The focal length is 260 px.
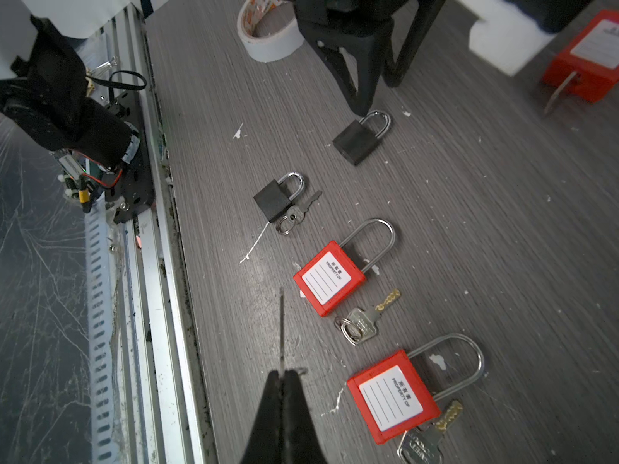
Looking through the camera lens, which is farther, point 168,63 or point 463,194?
point 168,63

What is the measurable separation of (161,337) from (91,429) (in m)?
0.113

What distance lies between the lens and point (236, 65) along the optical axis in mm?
330

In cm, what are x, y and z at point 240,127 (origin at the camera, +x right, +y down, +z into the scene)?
(-8.3, -11.5, 30.0)

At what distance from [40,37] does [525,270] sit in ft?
1.420

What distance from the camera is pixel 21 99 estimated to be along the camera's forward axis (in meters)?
0.216

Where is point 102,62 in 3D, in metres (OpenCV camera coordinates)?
(-0.362, -0.279, 0.423)

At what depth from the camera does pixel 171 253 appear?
280 mm

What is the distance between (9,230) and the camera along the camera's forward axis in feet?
1.217

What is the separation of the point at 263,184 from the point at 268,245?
2.50 inches

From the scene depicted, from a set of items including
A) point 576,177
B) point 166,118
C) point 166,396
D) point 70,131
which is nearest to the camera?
point 576,177

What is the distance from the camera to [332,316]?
0.218 metres

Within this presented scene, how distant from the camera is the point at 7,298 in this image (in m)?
0.330

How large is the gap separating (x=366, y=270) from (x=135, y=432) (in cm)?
25.8

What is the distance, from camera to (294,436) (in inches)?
2.51

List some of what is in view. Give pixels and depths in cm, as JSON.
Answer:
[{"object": "red padlock", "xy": [391, 397], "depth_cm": 17.6}, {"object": "thin key", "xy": [281, 321], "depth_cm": 22.7}]

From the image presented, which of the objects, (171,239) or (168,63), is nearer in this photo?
(171,239)

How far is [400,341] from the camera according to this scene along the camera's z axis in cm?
20.1
